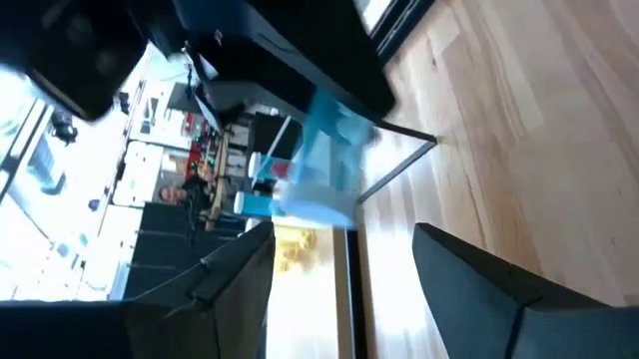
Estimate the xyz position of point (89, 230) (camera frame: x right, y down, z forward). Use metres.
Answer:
(-2.554, 0.537, 3.521)

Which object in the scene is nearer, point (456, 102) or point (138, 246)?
point (456, 102)

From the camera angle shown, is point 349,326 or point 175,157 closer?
point 349,326

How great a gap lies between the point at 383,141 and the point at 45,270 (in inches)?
164.06

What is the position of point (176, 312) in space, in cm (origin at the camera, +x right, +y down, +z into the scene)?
(-2.0, 1.8, 4.3)

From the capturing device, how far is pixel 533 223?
0.263 metres

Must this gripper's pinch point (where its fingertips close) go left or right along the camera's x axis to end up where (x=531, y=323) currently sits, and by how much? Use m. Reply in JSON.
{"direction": "right", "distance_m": 0.027}

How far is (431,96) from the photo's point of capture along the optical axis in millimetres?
414

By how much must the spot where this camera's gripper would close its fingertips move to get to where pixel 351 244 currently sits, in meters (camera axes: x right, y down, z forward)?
(0.039, 0.083, 0.416)

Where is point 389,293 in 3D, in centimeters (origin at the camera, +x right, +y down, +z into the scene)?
(9.0, 14.8, 42.6)

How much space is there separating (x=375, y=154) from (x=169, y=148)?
403.2cm

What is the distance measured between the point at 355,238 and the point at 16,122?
4293mm

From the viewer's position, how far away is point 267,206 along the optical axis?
40.5cm

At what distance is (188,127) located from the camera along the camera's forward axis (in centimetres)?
409.2

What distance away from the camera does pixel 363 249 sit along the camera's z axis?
0.506 metres

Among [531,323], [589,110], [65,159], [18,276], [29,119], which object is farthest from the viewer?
[65,159]

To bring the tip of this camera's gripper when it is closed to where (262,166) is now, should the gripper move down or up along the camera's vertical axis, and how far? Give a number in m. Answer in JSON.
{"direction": "up", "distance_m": 0.036}

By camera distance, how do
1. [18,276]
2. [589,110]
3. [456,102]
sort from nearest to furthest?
[589,110] < [456,102] < [18,276]

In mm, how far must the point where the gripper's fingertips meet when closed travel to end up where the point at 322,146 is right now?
33

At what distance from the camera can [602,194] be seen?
0.222 meters

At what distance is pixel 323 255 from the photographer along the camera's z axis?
28.2cm

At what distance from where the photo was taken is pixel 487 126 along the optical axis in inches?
12.77

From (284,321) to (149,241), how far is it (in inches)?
141.58

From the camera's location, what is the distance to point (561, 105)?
0.849 ft

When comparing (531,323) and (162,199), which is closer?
(531,323)

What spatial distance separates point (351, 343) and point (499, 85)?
277 millimetres
